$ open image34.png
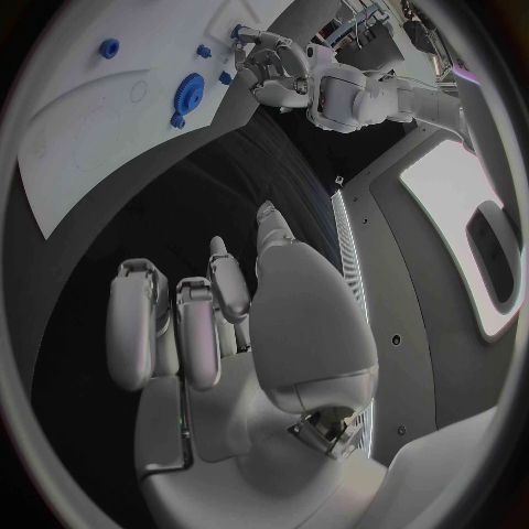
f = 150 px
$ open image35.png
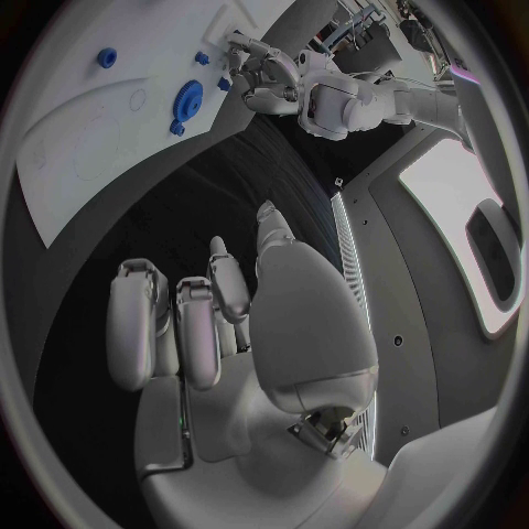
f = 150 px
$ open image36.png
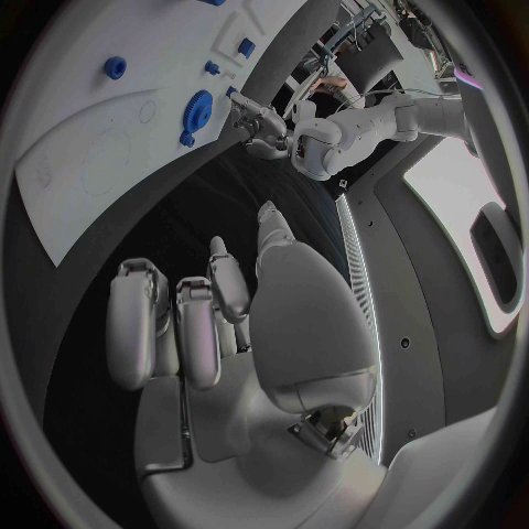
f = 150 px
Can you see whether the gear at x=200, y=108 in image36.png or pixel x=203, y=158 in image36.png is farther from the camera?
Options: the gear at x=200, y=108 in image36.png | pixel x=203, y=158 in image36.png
pixel x=203, y=158 in image36.png
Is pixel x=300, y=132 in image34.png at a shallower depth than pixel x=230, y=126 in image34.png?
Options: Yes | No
No
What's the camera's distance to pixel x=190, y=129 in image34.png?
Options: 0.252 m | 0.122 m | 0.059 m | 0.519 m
0.252 m
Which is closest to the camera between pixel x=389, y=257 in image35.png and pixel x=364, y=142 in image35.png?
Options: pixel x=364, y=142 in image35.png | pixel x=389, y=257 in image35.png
pixel x=389, y=257 in image35.png
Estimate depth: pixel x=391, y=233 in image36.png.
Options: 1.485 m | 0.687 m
1.485 m
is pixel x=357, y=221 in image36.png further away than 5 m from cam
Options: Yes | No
No
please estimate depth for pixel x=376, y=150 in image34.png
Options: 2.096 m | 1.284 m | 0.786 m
2.096 m
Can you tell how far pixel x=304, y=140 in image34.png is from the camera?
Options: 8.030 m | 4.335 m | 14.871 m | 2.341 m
2.341 m
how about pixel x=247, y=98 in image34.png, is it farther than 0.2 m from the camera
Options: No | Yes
Yes
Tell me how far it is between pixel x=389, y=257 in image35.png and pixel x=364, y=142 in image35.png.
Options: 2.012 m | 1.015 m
2.012 m
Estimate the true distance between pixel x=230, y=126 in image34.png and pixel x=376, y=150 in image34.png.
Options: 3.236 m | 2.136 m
3.236 m
